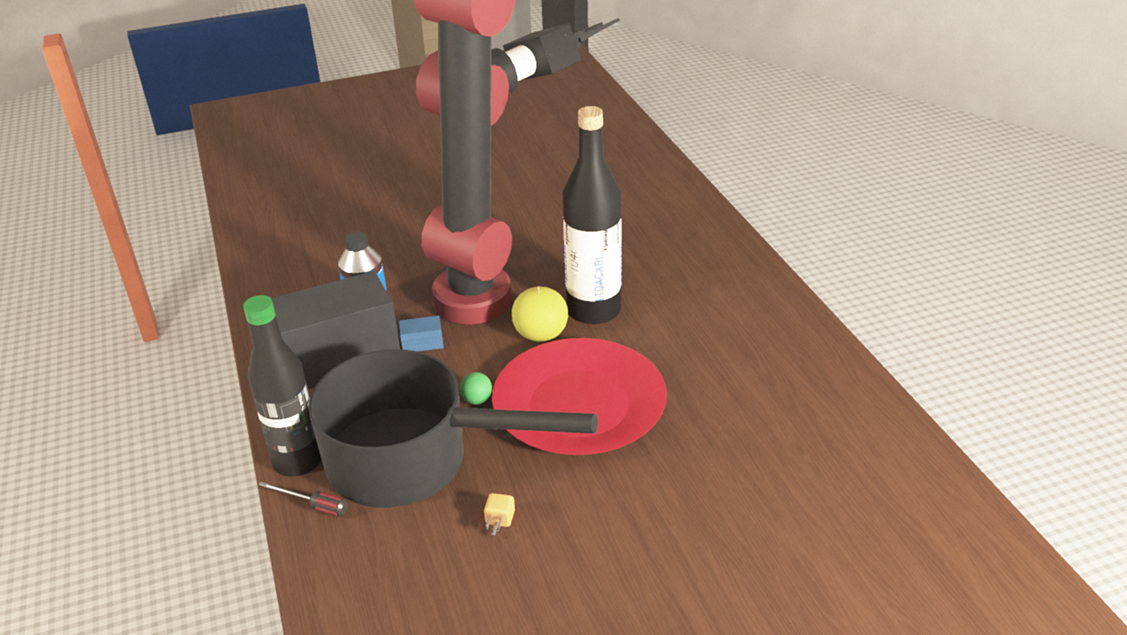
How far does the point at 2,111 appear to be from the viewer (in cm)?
386.0

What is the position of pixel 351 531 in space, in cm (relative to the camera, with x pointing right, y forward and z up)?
(-23.5, 118.2, -23.7)

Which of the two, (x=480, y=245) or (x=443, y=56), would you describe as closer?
(x=443, y=56)

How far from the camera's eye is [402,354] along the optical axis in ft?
4.213

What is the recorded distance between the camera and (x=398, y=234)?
165.8 centimetres

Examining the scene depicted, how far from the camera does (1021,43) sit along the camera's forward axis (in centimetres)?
340.5

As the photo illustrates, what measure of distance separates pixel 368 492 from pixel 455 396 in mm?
149

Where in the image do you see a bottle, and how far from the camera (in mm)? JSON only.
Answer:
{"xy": [592, 228], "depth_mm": 1369}

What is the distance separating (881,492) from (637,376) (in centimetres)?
33.0

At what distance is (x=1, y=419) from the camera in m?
2.542

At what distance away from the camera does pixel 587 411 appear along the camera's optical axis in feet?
4.329

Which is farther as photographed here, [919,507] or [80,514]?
[80,514]

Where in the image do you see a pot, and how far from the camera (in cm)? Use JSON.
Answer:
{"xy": [401, 413], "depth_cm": 132.6}

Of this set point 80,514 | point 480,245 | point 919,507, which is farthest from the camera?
point 80,514

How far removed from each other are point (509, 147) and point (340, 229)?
35.7 centimetres

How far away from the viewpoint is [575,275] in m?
1.425

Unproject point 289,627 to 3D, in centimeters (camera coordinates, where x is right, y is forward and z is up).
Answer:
(-27.8, 108.4, -31.4)

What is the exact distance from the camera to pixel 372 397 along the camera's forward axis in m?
1.315

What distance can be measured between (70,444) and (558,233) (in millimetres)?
1459
